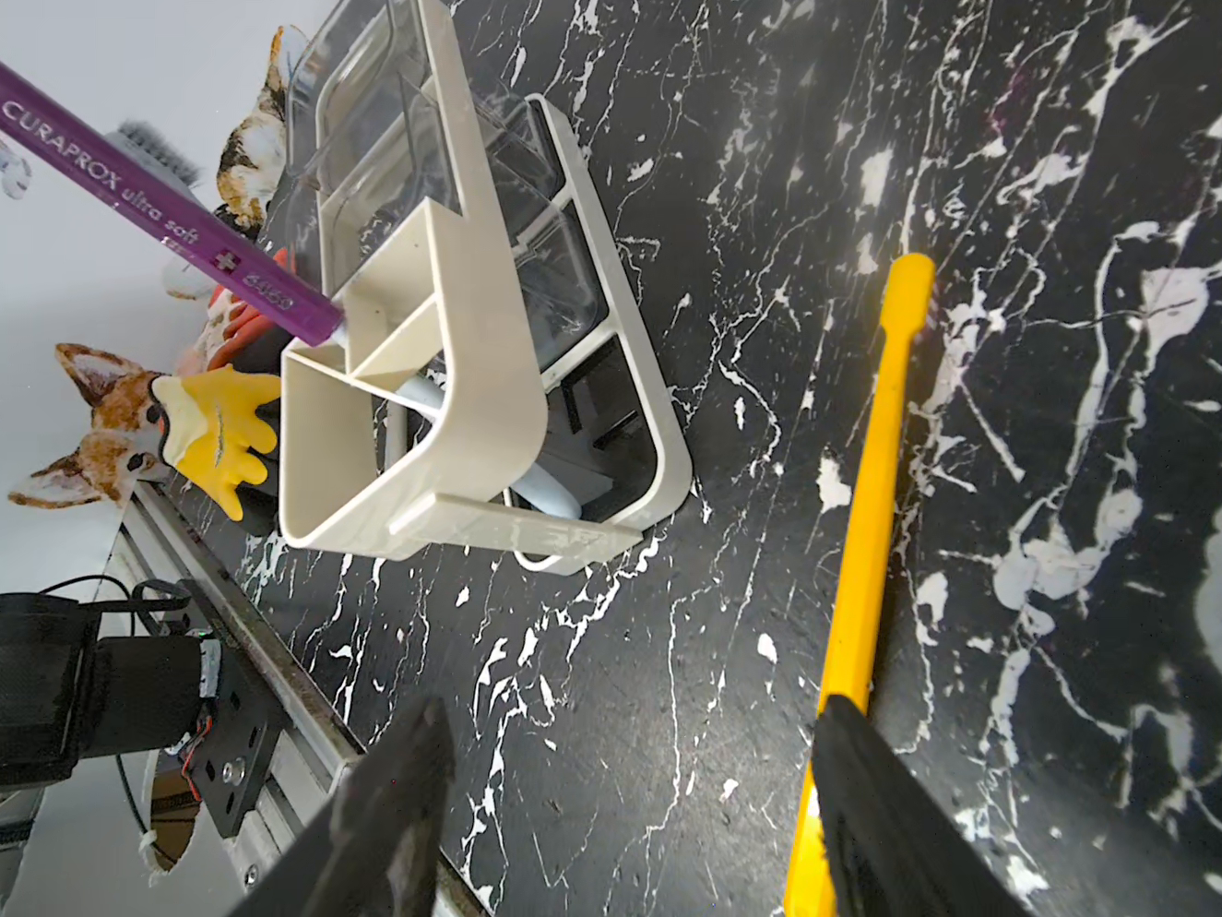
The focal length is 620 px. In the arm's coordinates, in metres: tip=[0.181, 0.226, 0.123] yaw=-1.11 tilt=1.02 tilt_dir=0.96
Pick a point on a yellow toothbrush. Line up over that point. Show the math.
Yellow toothbrush: at (911, 270)
Spot straight below the gripper: (876, 686)
Gap right in the image ≈ 0.031 m
Gap up in the image ≈ 0.109 m
Image right, in the arm's axes = (cos(yaw), sin(yaw)) = (cos(-1.11), sin(-1.11)) = (0.445, -0.896)
Image up, in the arm's axes = (-sin(yaw), cos(yaw)) = (0.896, 0.445)
Move = gap right × image right + gap up × image up = 0.031 × (0.445, -0.896) + 0.109 × (0.896, 0.445) = (0.111, 0.021) m
Goal = tip + move = (0.181, 0.226) + (0.111, 0.021) = (0.292, 0.247) m
Distance to move = √(0.111² + 0.021²) = 0.113 m
Lined up already (within 0.02 m)? 0.113 ≥ 0.02, so no
